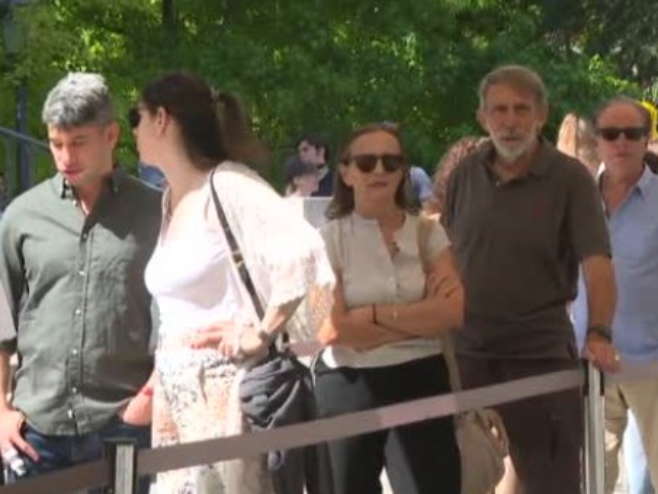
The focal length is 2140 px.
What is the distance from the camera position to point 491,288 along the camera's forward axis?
733 centimetres

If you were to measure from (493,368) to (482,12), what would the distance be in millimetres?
30481

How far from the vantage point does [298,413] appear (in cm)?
576

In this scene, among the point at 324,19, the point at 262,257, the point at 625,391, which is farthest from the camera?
the point at 324,19

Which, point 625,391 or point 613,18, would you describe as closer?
point 625,391

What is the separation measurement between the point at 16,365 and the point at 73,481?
221 centimetres

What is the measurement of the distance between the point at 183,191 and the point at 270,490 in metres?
0.85

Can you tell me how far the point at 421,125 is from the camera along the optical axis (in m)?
35.1

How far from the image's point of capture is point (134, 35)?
31.2 metres

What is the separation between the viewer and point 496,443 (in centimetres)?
713

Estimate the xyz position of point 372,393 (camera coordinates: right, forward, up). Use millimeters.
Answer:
(138, 6799, -464)

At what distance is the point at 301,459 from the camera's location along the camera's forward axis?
583 centimetres

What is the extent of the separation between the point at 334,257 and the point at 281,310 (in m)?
1.32

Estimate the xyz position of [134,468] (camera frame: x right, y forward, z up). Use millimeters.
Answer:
(-433, 4769, -493)

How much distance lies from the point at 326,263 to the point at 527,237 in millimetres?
1691

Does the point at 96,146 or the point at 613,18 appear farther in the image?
the point at 613,18

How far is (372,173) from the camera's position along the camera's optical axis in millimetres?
6909

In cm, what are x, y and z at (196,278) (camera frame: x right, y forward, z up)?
(-35, 573, -8)

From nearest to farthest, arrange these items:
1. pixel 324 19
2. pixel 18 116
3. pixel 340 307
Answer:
pixel 340 307 < pixel 18 116 < pixel 324 19

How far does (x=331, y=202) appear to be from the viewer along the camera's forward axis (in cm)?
711

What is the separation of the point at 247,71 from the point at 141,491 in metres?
25.5

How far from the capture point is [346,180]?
6.98m

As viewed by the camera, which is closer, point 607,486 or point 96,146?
point 96,146
